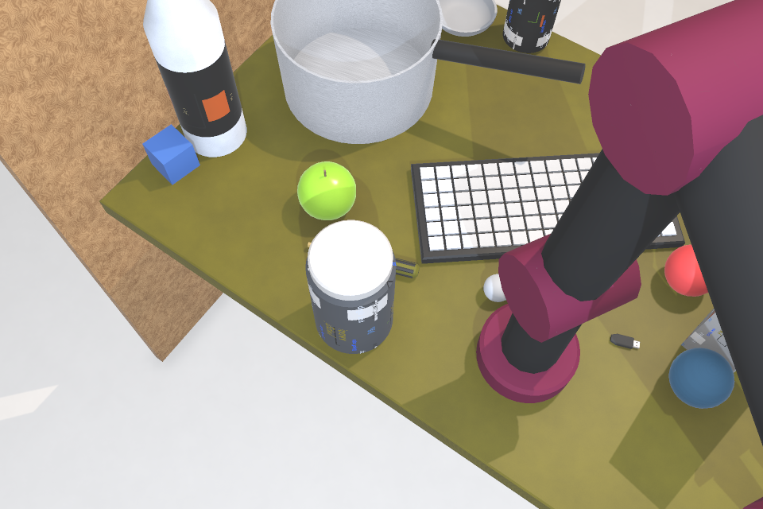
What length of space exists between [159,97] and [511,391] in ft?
2.503

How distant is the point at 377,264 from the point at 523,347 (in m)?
0.161

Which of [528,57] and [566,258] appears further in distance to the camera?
[528,57]

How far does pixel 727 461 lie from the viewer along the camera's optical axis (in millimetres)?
713

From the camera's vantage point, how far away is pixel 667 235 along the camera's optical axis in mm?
815

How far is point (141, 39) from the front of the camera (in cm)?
105.0

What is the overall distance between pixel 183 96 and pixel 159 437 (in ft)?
3.363

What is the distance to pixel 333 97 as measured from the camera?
81.4 cm

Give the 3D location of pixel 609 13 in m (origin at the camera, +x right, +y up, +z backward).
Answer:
(0.698, 0.740, -2.198)

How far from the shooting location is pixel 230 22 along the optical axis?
1209 millimetres

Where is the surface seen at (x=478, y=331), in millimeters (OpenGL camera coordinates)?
(104, -83, -776)

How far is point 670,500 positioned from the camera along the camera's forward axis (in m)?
0.696

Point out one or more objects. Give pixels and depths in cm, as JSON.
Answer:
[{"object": "plug", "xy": [624, 341], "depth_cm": 76.5}, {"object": "pot", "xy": [374, 54], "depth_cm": 95.3}]

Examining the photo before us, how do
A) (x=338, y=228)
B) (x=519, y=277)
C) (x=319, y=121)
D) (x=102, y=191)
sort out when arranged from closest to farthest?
(x=519, y=277)
(x=338, y=228)
(x=319, y=121)
(x=102, y=191)

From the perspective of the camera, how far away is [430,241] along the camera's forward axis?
807 millimetres

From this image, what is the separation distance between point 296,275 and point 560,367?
0.992 feet

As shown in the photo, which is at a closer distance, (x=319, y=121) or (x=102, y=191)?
(x=319, y=121)

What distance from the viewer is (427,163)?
860mm
